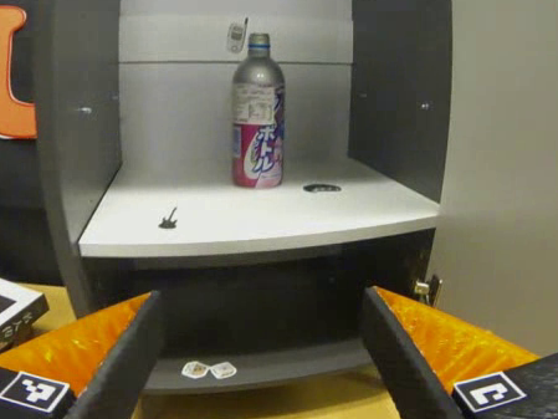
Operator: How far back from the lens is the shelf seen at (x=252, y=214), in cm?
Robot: 38.0 cm.
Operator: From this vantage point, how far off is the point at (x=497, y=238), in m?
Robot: 0.292 m.
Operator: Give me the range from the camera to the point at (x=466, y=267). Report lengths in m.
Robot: 0.335 m.
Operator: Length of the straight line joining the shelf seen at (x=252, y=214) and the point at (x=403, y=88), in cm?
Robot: 24.1 cm.
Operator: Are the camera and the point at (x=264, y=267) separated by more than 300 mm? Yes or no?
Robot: Yes.
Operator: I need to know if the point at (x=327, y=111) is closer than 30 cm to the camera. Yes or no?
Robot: No.
